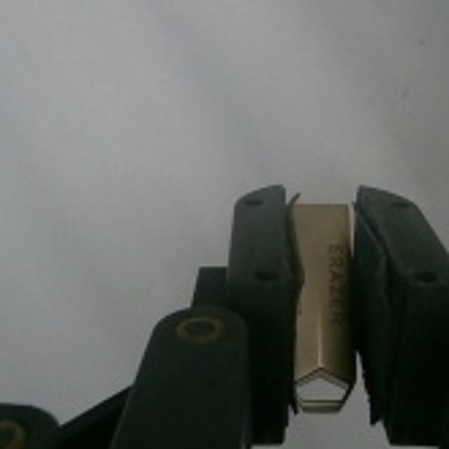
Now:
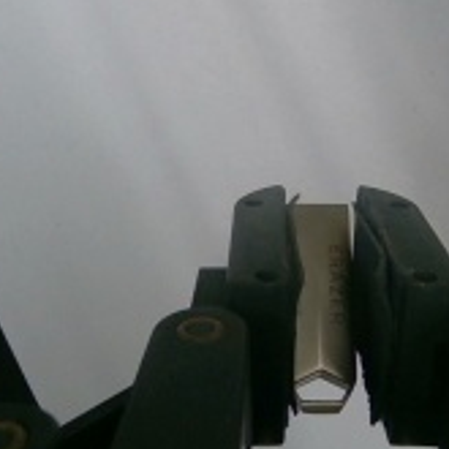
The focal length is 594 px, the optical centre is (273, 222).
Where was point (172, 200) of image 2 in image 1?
[67, 276]
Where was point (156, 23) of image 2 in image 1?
[20, 25]
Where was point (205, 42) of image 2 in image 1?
[93, 42]
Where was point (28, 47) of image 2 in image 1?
out of view
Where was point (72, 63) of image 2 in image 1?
out of view
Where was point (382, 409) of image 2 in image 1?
on the gripper
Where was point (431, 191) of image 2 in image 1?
out of view
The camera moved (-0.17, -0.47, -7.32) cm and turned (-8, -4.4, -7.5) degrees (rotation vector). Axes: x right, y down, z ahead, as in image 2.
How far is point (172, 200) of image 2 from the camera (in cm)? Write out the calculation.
Same point in image 1: (67, 276)
Lens distortion: small
With the camera's turn undone = (67, 276) rotated by (8, 4.4, 7.5) degrees = (117, 169)
Disparity in x = 117 − 172 = -55 px
Pixels from centre = 117 − 273 = -156 px
Depth = (focal length × move right − pixels from centre × move ahead) / disparity = (594 × (-0.17) − (-156) × (-7.32)) / (-55) = (-100.98 − 1141.92) / (-55) = -1242.9 / (-55) = 22.6 cm
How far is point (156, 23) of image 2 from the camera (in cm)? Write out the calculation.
Same point in image 1: (20, 25)
Lens distortion: small
With the camera's turn undone = (20, 25) rotated by (8, 4.4, 7.5) degrees = (92, -95)
Disparity in y = -95 − 23 = -118 px
Pixels from centre = -95 − 222 = -317 px
Depth = (focal length × move down − pixels from centre × move ahead) / disparity = (594 × (-0.47) − (-317) × (-7.32)) / (-118) = (-279.18 − 2320.44) / (-118) = -2599.62 / (-118) = 22.0 cm
